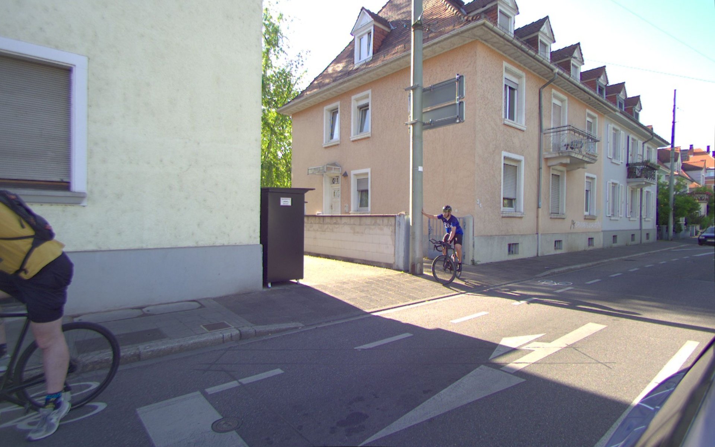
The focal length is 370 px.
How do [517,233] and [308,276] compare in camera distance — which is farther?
[517,233]

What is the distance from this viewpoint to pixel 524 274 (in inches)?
412

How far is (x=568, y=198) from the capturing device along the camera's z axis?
55.9ft

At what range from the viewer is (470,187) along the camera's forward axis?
12.3m

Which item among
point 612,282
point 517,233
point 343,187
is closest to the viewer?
point 612,282

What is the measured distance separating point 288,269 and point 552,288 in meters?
5.97

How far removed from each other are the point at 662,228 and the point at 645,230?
6.43 m

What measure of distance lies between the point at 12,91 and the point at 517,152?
546 inches

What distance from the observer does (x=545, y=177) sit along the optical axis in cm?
1542

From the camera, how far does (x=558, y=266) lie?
38.7 ft

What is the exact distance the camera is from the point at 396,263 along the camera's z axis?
1010 cm

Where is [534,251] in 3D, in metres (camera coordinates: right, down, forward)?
(7.23, 1.26, 14.73)

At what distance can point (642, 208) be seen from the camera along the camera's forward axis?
82.8ft

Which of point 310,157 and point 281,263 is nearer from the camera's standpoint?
point 281,263

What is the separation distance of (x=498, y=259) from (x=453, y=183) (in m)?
3.00

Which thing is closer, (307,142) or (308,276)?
(308,276)

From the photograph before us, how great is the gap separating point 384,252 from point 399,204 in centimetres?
457

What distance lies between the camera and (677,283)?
30.0 ft

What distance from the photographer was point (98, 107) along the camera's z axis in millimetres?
5532

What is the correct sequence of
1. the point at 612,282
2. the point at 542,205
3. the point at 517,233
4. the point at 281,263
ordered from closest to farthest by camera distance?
the point at 281,263
the point at 612,282
the point at 517,233
the point at 542,205

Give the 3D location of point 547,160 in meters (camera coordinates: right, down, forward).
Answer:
(8.17, -2.37, 15.53)

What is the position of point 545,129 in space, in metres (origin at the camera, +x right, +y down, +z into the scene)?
(7.87, -3.53, 15.14)

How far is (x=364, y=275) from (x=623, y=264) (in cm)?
1036
